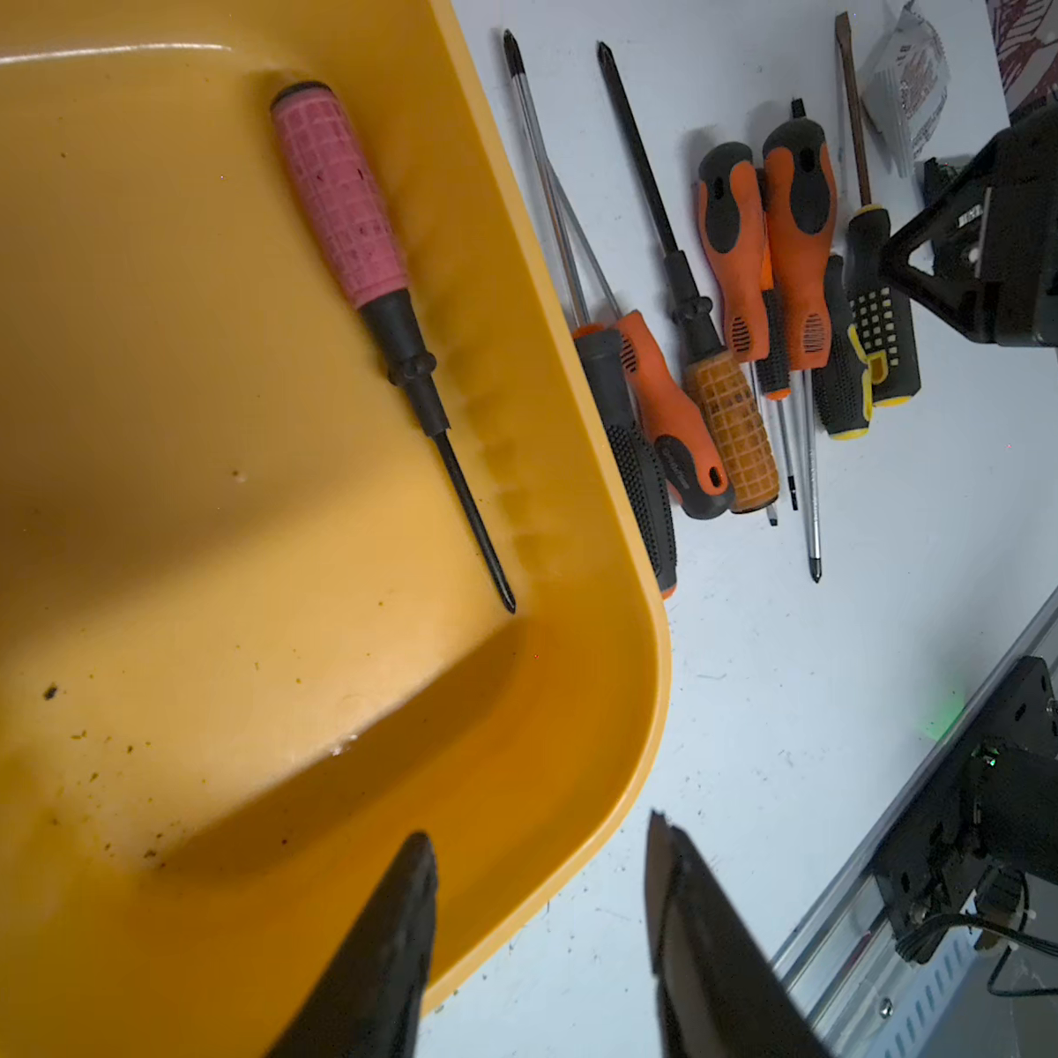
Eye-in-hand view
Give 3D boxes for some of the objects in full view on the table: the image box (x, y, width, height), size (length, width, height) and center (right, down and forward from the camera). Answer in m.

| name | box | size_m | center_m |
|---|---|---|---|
| orange screwdriver | [598, 42, 181, 471] | [0.184, 0.020, 0.025] | [0.061, -0.094, 0.238] |

